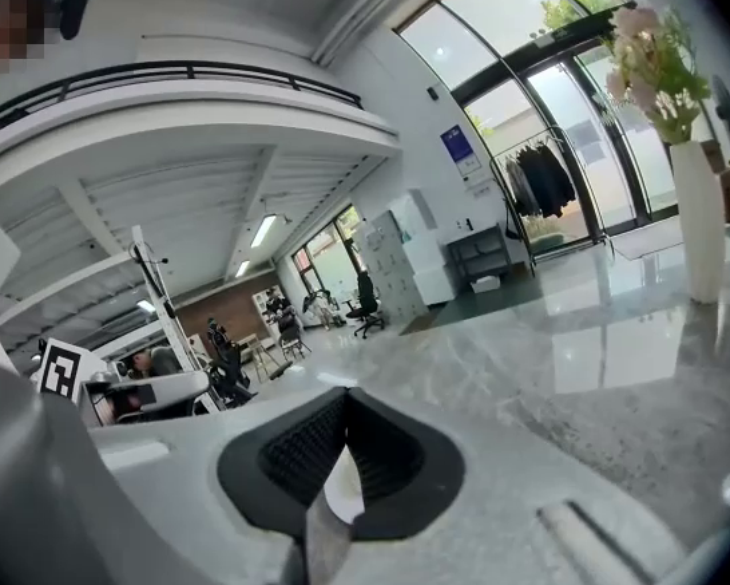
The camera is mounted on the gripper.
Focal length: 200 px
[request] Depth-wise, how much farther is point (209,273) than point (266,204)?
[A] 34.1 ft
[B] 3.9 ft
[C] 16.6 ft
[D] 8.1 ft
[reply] B
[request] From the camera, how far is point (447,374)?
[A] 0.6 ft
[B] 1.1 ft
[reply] B
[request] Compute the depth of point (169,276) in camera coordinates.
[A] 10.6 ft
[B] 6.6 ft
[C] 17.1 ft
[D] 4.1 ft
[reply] A
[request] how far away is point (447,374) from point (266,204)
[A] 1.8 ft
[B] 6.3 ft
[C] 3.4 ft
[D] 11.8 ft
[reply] D
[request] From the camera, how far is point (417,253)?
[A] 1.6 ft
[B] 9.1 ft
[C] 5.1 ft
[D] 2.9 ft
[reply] B
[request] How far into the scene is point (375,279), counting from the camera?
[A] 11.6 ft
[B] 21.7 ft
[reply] A
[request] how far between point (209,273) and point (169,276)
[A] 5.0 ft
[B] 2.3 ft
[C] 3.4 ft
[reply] C
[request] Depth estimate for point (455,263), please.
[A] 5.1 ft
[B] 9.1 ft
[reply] B
